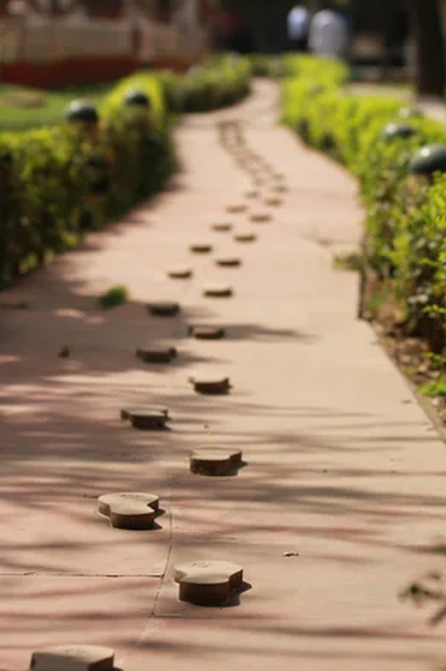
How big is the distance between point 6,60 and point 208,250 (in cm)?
2928

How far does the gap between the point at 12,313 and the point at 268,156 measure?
1315 cm

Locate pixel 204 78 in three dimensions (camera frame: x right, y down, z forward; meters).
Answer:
(-0.37, -5.07, 35.28)

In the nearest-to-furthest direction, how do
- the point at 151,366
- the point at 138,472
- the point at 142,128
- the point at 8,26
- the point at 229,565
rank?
the point at 229,565
the point at 138,472
the point at 151,366
the point at 142,128
the point at 8,26

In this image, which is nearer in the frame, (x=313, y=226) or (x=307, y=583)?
(x=307, y=583)

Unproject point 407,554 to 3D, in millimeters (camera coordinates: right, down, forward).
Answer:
(559, 663, 5409)

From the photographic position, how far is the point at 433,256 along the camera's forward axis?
9.04 m

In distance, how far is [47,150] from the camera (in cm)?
1303

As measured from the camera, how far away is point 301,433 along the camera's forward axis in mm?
7138

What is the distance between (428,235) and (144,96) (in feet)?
36.0

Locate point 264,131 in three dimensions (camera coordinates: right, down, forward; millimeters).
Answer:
(660, -3275, 28614)

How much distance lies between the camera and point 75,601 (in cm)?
491

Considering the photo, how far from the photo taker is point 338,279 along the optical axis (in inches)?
458

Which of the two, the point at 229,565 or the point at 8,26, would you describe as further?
the point at 8,26

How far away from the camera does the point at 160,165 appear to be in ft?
63.5

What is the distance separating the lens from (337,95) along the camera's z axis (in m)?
24.4

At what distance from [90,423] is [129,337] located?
6.98ft

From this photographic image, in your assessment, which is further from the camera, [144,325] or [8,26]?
[8,26]

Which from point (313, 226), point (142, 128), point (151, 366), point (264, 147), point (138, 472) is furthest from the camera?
point (264, 147)

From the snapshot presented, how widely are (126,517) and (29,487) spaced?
66cm

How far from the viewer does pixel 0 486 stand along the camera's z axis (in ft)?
20.4

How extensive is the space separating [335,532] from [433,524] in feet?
1.07

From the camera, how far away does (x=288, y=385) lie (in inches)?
320
